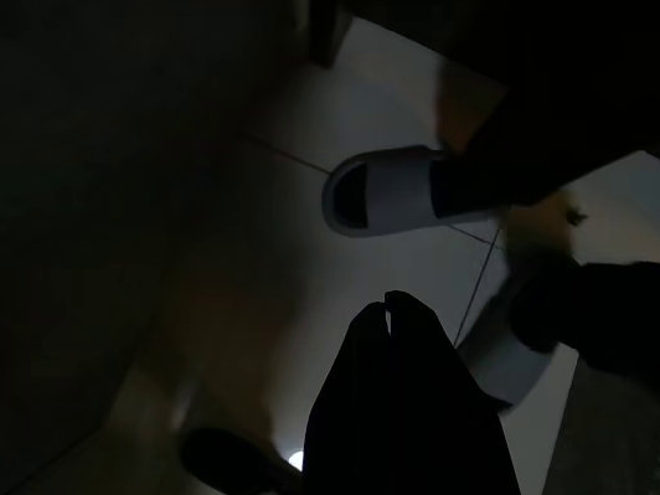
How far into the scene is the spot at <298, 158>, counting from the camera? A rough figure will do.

718 mm

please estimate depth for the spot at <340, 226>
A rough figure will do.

683 mm

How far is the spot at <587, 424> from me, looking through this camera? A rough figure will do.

722 mm

